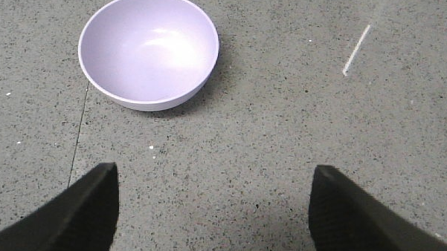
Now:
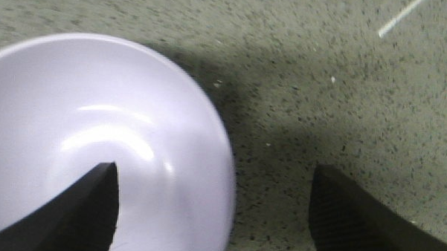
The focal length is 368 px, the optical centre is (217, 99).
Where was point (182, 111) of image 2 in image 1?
[195, 25]
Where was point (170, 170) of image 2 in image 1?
[189, 59]
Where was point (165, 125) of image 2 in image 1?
[187, 38]
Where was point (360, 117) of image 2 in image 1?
[288, 47]
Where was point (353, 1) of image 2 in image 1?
out of view
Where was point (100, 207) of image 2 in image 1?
on the gripper
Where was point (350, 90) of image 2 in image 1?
[283, 36]
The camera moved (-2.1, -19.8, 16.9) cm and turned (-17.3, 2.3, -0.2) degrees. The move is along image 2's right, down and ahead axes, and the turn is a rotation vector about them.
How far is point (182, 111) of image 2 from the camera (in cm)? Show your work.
Same point in image 1: (195, 25)
Lens distortion: small
Without the rotation = (195, 25) rotated by (17.3, -2.3, 0.2) degrees = (177, -103)
Parallax in y = -103 - 111 = -214 px
Pixels from centre = -103 - 99 = -202 px
Depth = (focal length × move down - pixels from centre × move ahead) / parallax = (368 × (-19.8) - (-202) × 16.9) / (-214) = (-7286.4 - (-3413.8)) / (-214) = -3872.6 / (-214) = 18.1 cm
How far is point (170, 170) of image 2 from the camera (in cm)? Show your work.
Same point in image 1: (189, 59)
Lens distortion: small
Without the rotation = (189, 59) rotated by (17.3, -2.3, 0.2) degrees = (171, -62)
Parallax in y = -62 - 170 = -232 px
Pixels from centre = -62 - 99 = -161 px
Depth = (focal length × move down - pixels from centre × move ahead) / parallax = (368 × (-19.8) - (-161) × 16.9) / (-232) = (-7286.4 - (-2720.9)) / (-232) = -4565.5 / (-232) = 19.7 cm
